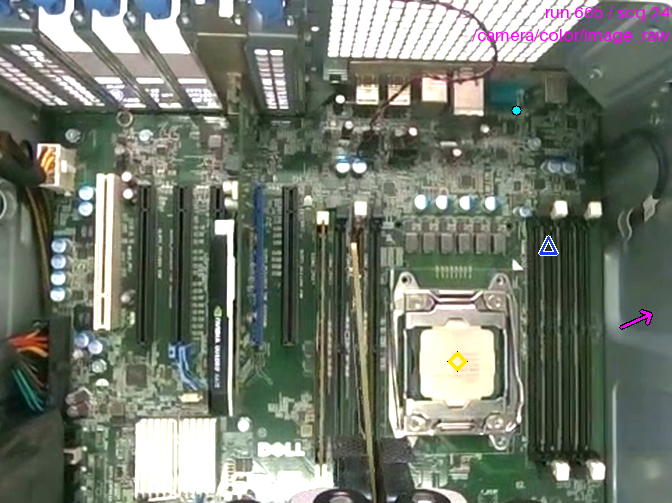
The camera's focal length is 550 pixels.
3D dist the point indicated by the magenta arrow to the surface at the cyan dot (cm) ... 14
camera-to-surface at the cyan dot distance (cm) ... 33
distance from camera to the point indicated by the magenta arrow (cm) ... 29
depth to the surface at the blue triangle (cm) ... 33
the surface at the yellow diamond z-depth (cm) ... 32
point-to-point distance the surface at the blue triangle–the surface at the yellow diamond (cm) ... 9
